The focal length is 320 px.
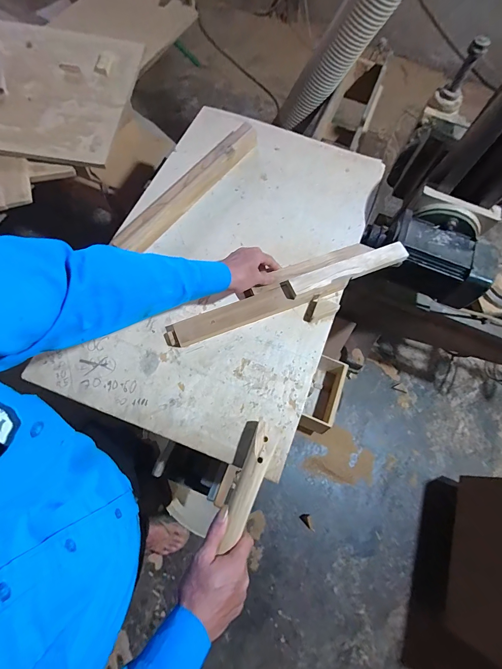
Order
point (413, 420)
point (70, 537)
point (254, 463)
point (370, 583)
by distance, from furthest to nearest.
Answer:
point (413, 420) → point (370, 583) → point (254, 463) → point (70, 537)

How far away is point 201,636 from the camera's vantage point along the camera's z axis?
0.410 metres

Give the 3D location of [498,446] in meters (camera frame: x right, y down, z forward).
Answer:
(1.117, 0.507, 1.448)

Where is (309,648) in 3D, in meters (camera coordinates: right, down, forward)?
(0.209, 1.129, 1.152)

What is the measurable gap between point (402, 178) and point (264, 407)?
80.9 cm

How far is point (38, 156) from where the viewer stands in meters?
0.834

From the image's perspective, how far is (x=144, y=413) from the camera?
577 mm

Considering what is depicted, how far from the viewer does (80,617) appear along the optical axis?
0.294 metres

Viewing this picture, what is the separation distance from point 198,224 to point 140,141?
2.497 feet

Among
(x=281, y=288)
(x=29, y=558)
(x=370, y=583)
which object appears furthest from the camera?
(x=370, y=583)

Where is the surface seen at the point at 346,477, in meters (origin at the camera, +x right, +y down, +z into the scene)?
(0.409, 0.614, 1.378)

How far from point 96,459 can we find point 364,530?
1.293 metres

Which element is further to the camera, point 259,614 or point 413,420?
point 413,420

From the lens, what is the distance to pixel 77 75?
0.930 meters

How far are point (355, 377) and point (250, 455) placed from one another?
113.3 cm

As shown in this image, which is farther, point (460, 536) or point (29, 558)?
point (460, 536)

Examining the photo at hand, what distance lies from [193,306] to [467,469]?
1434mm

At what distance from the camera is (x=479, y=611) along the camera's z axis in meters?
1.045

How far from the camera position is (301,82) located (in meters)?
1.058

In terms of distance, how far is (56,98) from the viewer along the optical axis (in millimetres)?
870

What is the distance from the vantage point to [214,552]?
1.517 ft

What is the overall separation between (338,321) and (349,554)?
921 mm
